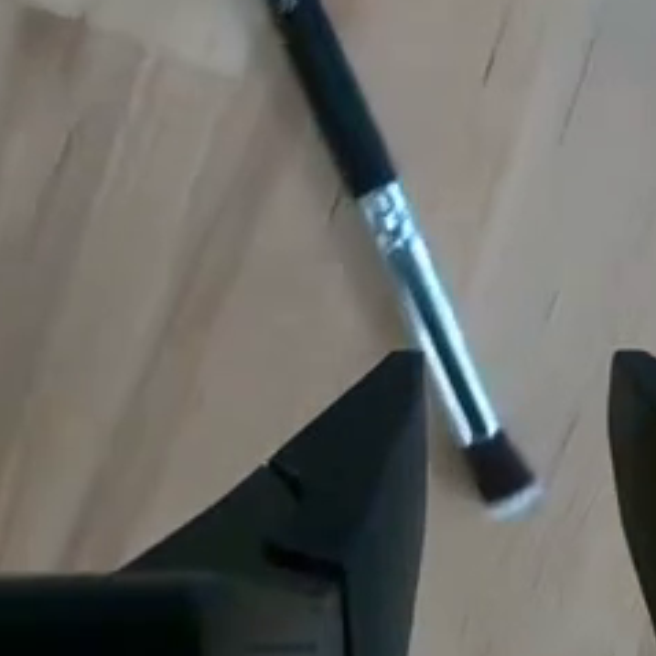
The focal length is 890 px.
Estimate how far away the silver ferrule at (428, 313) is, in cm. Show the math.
Actual size: about 4.1 cm
Edge pixels: (377, 191), (481, 439)
Size in pixels = sqrt((481 - 377)^2 + (439 - 191)^2) = 269 px
Distance = focal length * actual size / size in pixels = 890 * 4.1 / 269 = 13.6 cm
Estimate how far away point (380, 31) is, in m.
0.143
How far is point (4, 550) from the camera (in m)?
0.123
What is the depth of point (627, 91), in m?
0.150
